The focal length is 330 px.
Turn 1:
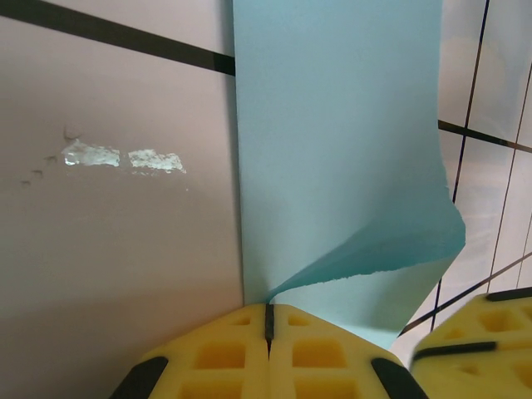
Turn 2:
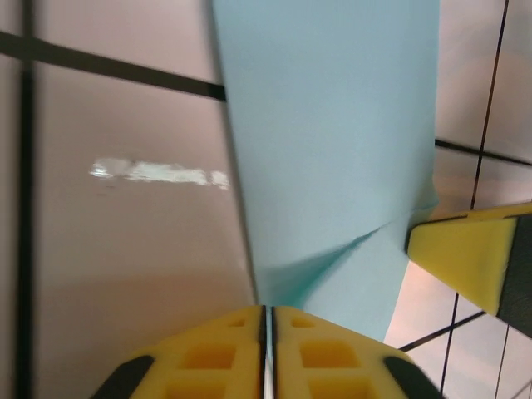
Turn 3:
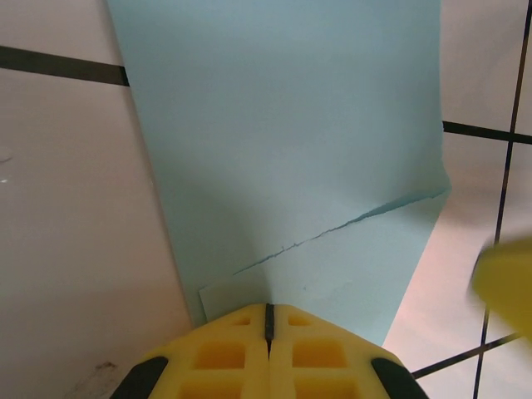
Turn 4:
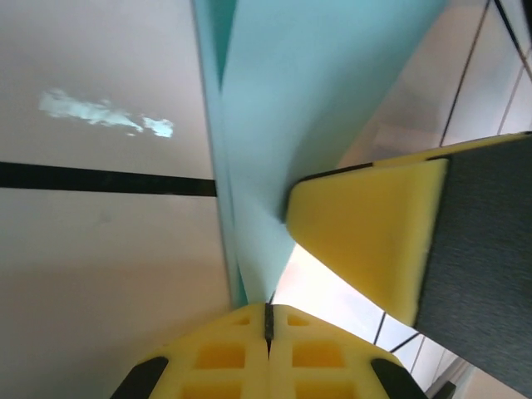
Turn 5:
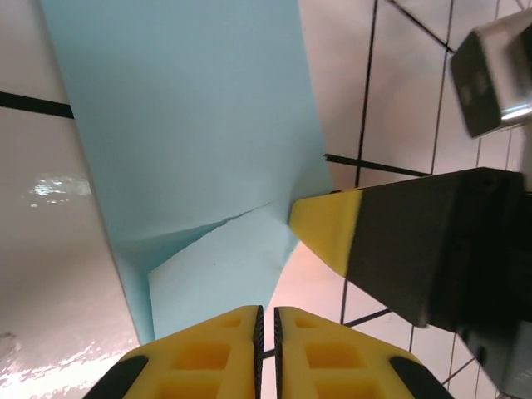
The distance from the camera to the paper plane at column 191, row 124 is 12.3 cm.
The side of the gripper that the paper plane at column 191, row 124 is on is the left.
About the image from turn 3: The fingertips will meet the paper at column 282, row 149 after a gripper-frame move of 0.4 cm right, 4.5 cm up and 1.9 cm forward.
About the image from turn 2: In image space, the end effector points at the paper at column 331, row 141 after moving up.
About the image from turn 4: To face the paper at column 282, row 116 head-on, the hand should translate 0.3 cm right and 5.4 cm up.
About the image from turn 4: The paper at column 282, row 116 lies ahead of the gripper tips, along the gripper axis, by 1.6 cm.
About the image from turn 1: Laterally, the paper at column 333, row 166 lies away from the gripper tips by 2.0 cm right.
